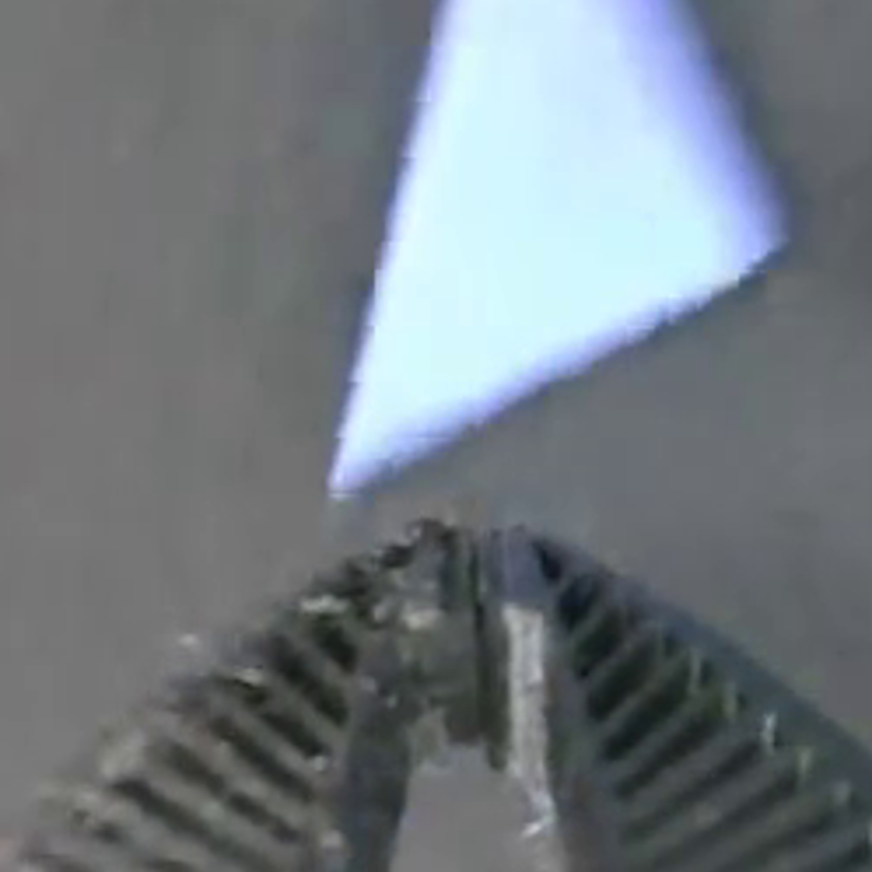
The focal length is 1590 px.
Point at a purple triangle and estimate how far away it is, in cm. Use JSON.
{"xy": [562, 134], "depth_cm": 14.9}
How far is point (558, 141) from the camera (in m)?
0.15
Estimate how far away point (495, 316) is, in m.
0.16
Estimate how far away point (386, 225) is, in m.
0.15
